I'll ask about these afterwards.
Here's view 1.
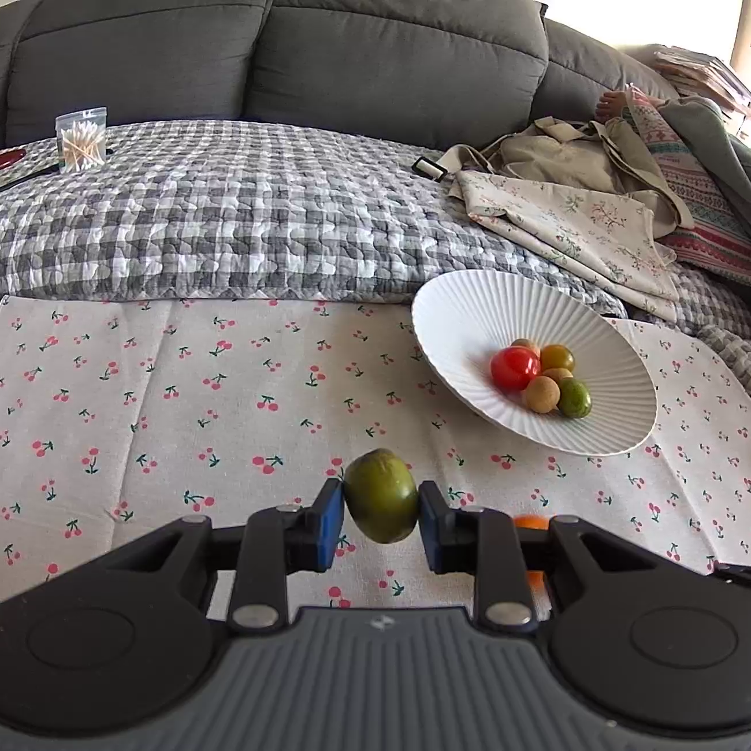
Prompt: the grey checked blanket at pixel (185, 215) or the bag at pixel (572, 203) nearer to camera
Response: the grey checked blanket

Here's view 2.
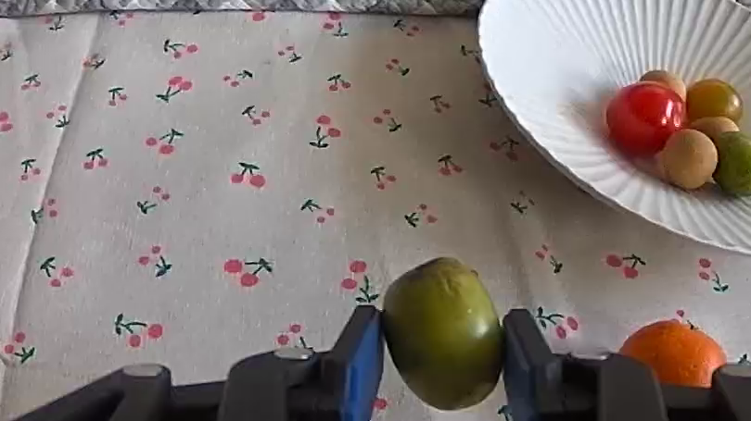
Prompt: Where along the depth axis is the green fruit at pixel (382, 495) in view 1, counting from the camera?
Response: 14cm

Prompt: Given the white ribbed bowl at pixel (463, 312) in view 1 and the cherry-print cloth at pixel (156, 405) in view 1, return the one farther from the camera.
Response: the white ribbed bowl

